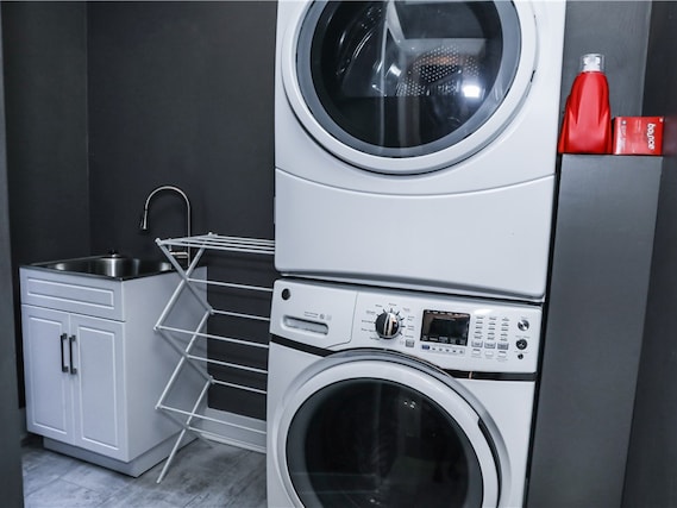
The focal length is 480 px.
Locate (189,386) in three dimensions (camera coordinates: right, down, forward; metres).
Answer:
(-0.70, 0.62, 2.27)

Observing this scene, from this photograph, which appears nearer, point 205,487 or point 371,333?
point 371,333

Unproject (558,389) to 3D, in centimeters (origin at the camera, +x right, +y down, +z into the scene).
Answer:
(61, 37, 130)

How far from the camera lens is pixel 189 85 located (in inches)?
91.5

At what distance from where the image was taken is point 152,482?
80.0 inches

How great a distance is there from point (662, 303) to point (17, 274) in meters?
2.57

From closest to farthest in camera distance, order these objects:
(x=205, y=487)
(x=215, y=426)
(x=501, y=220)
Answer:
1. (x=501, y=220)
2. (x=205, y=487)
3. (x=215, y=426)

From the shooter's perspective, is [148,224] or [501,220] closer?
[501,220]

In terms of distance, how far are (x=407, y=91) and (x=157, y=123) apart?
1.60 metres

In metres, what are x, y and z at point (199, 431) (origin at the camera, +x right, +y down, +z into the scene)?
(-0.60, 0.76, 2.07)

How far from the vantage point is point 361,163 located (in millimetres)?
1316

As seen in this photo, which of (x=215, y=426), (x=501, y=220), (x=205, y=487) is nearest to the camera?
(x=501, y=220)

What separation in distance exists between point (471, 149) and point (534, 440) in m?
0.83

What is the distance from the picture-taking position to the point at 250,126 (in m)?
2.20

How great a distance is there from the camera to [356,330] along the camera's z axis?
132 centimetres

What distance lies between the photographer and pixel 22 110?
2.29m

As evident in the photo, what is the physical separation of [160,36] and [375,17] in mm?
1492

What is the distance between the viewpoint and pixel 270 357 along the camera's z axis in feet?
4.85

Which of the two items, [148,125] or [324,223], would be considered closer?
[324,223]

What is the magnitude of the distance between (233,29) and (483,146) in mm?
1495

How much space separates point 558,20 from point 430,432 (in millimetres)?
1100

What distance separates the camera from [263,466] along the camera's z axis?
2165 mm

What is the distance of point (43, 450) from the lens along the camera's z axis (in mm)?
2254
